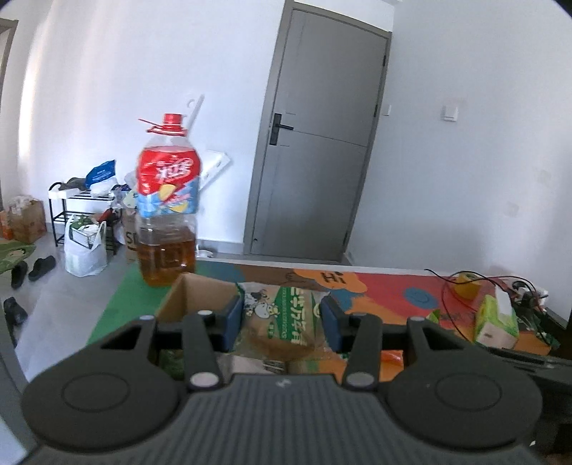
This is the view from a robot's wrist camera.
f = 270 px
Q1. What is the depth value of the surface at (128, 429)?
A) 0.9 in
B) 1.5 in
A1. B)

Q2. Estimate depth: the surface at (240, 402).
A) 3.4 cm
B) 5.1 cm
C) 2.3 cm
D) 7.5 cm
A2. B)

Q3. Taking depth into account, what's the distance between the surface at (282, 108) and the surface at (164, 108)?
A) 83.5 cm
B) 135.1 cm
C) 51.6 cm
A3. A)

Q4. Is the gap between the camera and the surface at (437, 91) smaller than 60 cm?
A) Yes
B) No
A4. B)

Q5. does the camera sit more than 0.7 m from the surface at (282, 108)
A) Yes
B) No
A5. A)

